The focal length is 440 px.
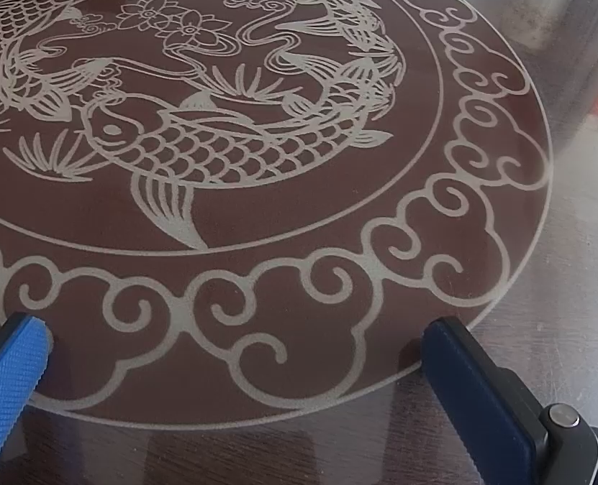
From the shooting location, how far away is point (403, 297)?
0.129m

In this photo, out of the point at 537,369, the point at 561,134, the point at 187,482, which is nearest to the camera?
the point at 187,482

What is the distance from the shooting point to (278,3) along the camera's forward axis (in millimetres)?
200

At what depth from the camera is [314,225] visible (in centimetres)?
13.7

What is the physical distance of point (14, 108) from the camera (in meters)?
0.146

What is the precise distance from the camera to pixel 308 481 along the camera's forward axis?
0.100m

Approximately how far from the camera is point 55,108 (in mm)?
149

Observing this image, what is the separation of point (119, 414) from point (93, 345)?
21 mm

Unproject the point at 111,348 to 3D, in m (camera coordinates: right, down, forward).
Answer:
(-0.049, 0.030, 0.110)

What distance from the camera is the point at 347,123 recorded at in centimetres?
16.2

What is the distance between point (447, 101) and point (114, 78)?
0.463 feet

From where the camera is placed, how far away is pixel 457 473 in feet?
0.343

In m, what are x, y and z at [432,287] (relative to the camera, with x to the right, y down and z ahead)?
(0.041, 0.014, 0.132)

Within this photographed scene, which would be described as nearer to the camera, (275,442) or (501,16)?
(275,442)

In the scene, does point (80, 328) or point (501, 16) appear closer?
point (80, 328)

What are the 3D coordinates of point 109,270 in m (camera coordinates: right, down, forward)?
(-0.055, 0.009, 0.121)

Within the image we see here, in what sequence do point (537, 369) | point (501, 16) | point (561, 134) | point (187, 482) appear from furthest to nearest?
1. point (501, 16)
2. point (561, 134)
3. point (537, 369)
4. point (187, 482)

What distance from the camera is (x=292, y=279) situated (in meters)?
0.128

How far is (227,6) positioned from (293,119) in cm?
8.6

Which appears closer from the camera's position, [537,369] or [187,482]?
[187,482]

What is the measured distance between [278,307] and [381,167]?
6.4 centimetres

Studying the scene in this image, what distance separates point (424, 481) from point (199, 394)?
0.212ft

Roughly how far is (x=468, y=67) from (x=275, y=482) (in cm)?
19.1
